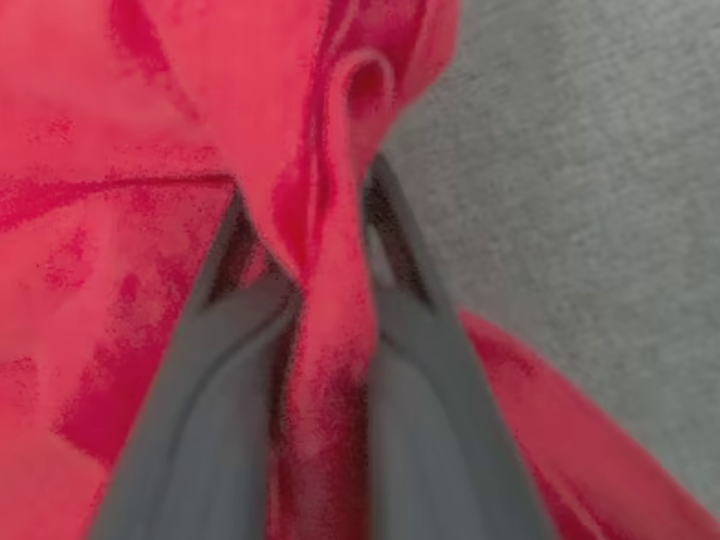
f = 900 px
Input: Estimate the distance between the camera and pixel (587, 66). Report lengths in inches.
Output: 5.9
Input: Estimate the distance between the camera and pixel (0, 524). Report lengths in inches.
Output: 7.2
Input: Estimate the distance between the camera and pixel (686, 266). Report lengths in inches.
Output: 5.8
Input: Estimate the distance between the camera and pixel (473, 235). Report lengths in inches.
Output: 6.2
Input: Estimate the distance between the camera and pixel (627, 182). Report lengths in inches.
Output: 5.9
